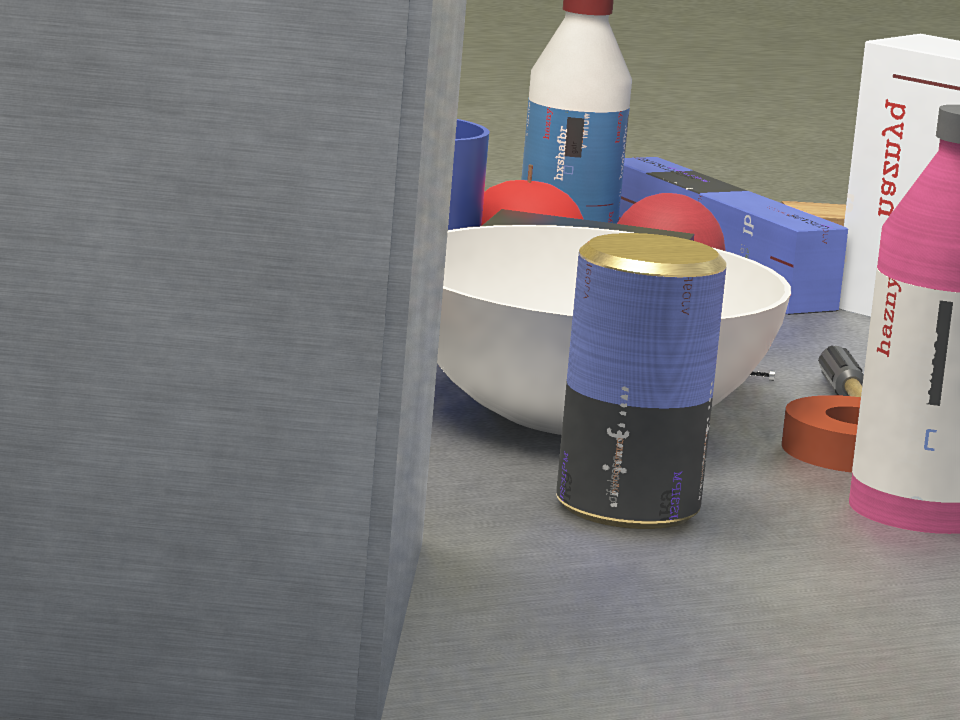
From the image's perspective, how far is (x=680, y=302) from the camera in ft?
4.229

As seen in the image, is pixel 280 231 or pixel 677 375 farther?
pixel 677 375

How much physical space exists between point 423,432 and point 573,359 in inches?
5.62

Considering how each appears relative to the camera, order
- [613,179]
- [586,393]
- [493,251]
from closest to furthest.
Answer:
[586,393], [493,251], [613,179]

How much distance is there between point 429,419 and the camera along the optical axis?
1.235 m

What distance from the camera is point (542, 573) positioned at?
1249 mm

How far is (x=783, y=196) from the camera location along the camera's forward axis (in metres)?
2.068

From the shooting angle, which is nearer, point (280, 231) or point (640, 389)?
point (280, 231)

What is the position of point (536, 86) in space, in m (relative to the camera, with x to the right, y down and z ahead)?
(0.034, -0.163, 1.764)

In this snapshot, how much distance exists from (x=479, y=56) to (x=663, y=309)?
1284 mm

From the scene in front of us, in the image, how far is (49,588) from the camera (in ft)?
3.405

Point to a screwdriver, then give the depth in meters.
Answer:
(841,371), 1.554 meters

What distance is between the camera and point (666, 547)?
1.296 metres

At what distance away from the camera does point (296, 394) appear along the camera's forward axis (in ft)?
3.329

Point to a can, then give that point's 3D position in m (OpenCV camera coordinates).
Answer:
(640,379), at (0.070, 0.009, 1.296)

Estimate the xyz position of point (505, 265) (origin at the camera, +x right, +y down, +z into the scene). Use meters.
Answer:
(0.013, -0.050, 1.554)

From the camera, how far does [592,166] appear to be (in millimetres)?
1762

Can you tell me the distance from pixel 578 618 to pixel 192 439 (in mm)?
239

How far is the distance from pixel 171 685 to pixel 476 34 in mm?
1674
